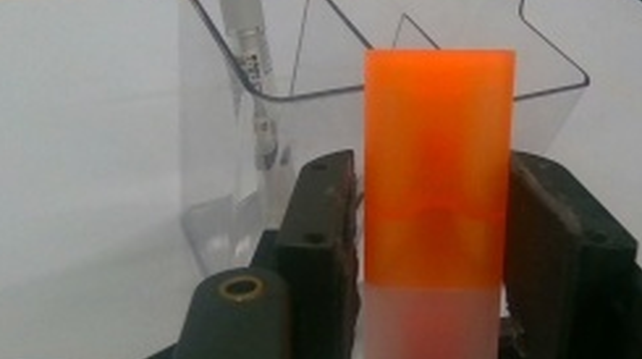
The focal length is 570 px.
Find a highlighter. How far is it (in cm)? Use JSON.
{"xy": [436, 90], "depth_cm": 8.6}
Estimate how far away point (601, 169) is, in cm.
31.5
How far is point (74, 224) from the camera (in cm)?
21.2
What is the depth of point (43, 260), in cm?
19.9
